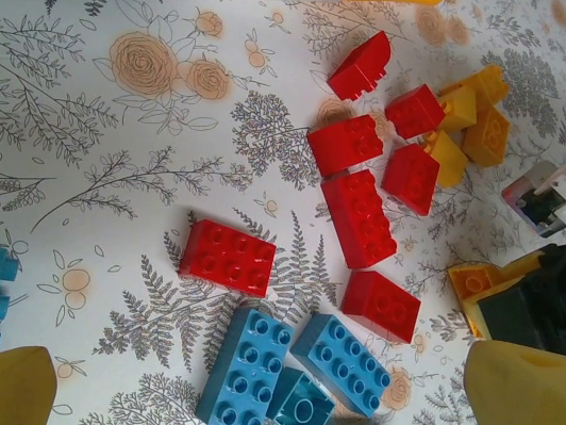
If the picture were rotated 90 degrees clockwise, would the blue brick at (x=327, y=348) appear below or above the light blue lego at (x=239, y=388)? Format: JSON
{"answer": "below"}
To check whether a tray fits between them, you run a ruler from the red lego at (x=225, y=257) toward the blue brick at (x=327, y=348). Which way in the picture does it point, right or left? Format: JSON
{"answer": "right"}
